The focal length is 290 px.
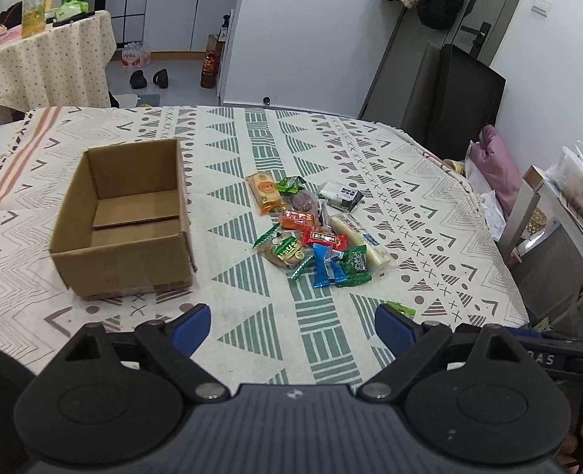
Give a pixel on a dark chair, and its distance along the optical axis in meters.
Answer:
[468,95], 0.727 meters

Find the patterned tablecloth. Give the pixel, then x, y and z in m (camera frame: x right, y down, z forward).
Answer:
(258,144), at (-0.072, -0.200, 0.595)

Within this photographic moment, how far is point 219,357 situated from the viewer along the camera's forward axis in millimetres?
288

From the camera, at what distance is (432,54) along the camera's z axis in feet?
2.27

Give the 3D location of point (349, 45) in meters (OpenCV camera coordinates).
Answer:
(0.339, -1.134, 1.385)

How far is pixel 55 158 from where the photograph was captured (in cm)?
44.0

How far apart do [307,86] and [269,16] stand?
0.51m

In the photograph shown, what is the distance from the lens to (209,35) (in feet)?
6.11

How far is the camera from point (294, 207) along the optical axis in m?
0.48

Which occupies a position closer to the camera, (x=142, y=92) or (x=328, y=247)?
(x=328, y=247)

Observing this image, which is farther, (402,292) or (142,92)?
(142,92)

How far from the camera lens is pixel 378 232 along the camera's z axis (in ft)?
1.59

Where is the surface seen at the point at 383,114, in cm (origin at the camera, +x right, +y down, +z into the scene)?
(55.7, -74.7, 155.2)

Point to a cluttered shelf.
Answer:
[545,198]

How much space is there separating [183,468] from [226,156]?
0.56 m

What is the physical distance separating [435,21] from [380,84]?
0.63 m

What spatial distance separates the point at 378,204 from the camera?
1.790ft

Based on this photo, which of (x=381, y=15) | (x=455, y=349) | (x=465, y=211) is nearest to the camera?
(x=455, y=349)

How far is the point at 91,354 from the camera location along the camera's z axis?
0.07 meters

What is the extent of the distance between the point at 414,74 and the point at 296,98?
734 millimetres
